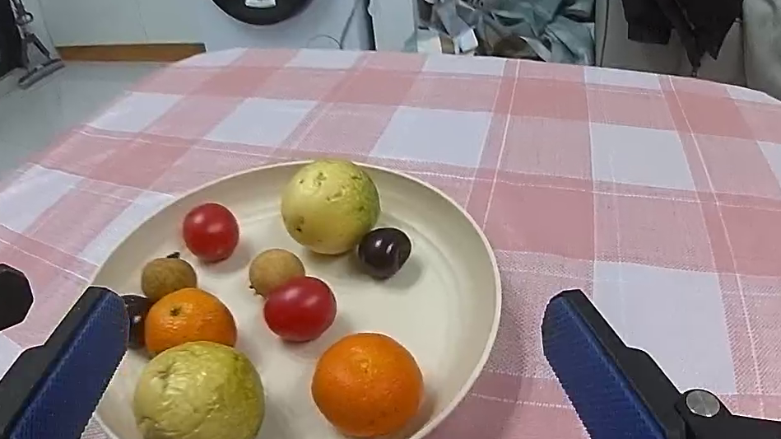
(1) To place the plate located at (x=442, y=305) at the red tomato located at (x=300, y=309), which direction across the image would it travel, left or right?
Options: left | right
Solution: left
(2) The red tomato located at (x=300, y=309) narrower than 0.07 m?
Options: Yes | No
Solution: Yes
